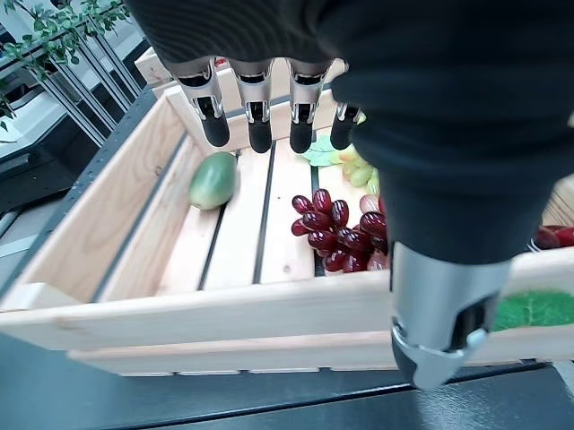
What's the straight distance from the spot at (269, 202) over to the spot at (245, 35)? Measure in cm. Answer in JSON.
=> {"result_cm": 30.6}
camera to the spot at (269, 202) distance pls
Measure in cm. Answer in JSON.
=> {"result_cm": 37.3}
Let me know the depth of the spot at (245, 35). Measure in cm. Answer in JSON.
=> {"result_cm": 6.8}
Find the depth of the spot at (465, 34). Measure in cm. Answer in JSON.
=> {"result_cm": 4.0}
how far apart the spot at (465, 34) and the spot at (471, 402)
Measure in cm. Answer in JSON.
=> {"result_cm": 21.8}
